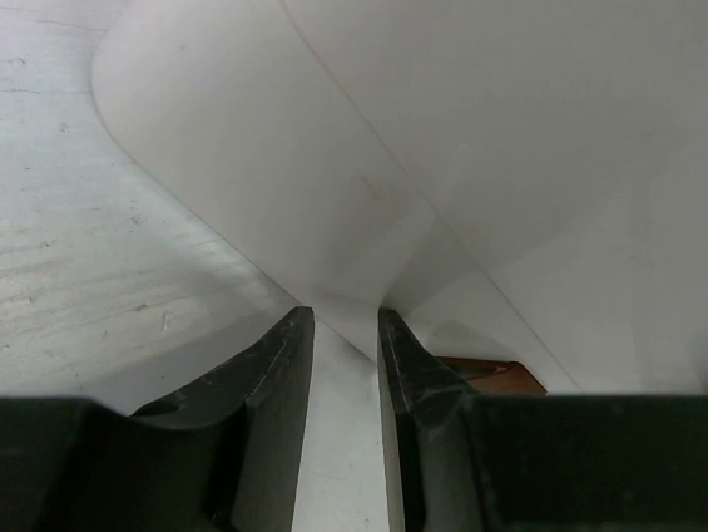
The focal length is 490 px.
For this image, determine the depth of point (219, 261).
about 146 millimetres
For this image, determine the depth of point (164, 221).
about 135 millimetres
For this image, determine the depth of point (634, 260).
about 89 millimetres
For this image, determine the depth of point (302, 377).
about 131 millimetres
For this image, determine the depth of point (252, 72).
about 91 millimetres
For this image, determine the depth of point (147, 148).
about 124 millimetres
